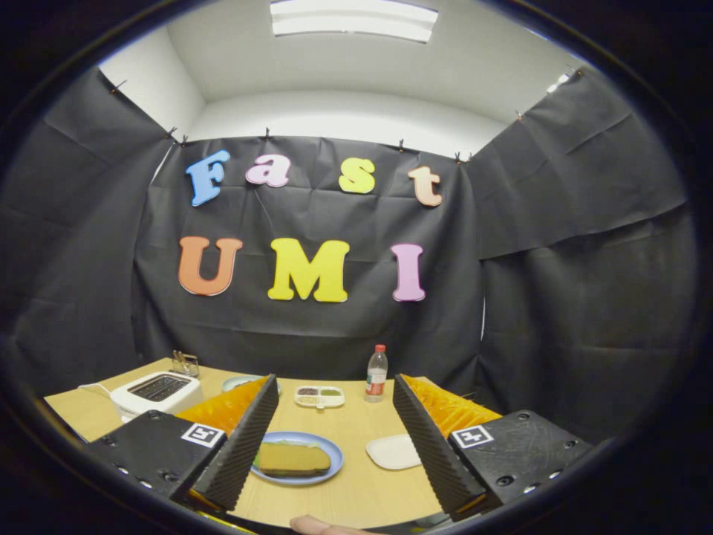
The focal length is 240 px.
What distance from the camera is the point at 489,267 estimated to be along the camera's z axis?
1.066 metres

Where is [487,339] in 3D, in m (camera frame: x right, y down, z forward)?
(0.638, 0.394, 0.980)

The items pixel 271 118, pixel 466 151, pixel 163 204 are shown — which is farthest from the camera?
pixel 466 151

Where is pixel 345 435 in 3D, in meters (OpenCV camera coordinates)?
(-0.021, 0.477, 0.448)

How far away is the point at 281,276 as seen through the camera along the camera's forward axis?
40.30 inches

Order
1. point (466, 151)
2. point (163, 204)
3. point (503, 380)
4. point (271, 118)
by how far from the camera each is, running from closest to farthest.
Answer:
point (503, 380) < point (163, 204) < point (271, 118) < point (466, 151)

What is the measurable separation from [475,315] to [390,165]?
1033mm

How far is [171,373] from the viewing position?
13.57 inches

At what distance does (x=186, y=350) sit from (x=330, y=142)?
1462mm

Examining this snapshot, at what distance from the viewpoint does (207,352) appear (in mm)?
859

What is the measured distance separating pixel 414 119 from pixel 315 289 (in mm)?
1579

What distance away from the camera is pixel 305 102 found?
4.414 ft

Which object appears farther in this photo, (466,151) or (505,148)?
(466,151)

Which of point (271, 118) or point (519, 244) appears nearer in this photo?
point (519, 244)

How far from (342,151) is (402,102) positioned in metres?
0.963

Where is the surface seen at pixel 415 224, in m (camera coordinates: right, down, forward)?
(0.301, -0.254, 1.176)

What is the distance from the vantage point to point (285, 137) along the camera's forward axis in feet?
3.755

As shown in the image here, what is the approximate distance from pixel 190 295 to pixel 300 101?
5.574 feet

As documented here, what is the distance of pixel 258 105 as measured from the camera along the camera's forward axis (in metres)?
1.289

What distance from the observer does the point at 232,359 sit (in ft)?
2.902

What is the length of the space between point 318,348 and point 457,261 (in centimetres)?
81.8

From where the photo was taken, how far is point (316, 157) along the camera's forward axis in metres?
1.160

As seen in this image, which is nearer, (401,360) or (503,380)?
(503,380)
